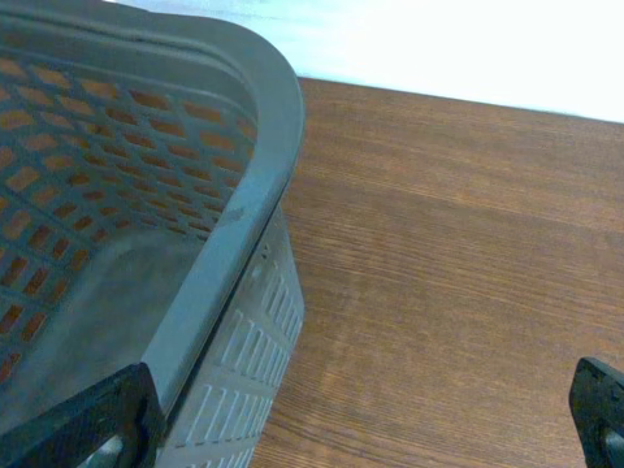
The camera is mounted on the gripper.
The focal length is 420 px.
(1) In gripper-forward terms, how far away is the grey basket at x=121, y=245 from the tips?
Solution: roughly 329 millimetres
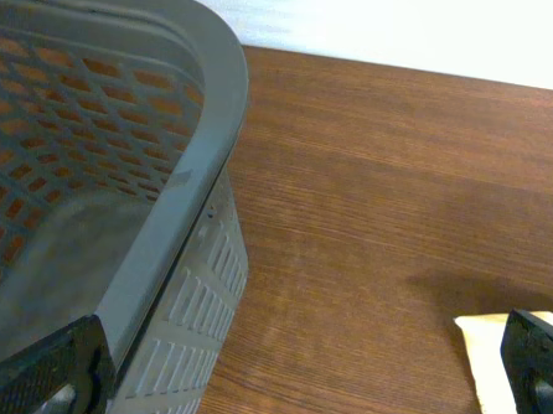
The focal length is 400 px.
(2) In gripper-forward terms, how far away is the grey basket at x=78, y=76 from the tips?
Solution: roughly 203 millimetres
